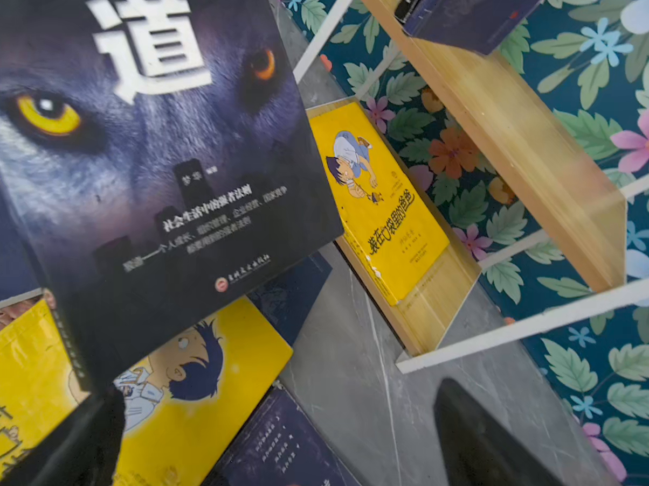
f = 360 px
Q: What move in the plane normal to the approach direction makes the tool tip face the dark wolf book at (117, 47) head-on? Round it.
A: Left 6 cm, up 7 cm
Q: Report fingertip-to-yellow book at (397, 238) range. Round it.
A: Around 35 cm
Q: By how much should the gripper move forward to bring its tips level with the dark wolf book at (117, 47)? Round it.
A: Around 10 cm
